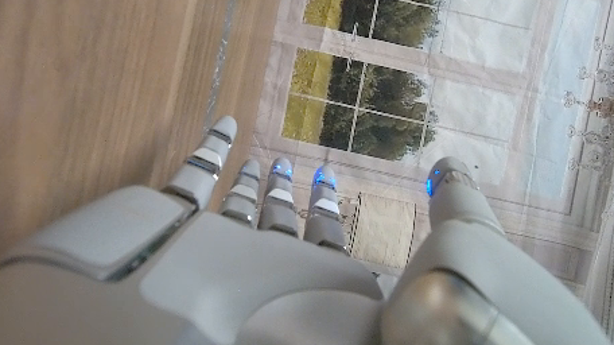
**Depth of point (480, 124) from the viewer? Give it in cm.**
54.1 cm

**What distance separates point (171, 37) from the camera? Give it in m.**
0.182 m

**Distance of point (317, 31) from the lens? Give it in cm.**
53.1 cm

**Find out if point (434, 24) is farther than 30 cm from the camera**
Yes

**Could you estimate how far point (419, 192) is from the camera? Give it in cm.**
54.7 cm

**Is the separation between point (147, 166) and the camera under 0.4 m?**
Yes

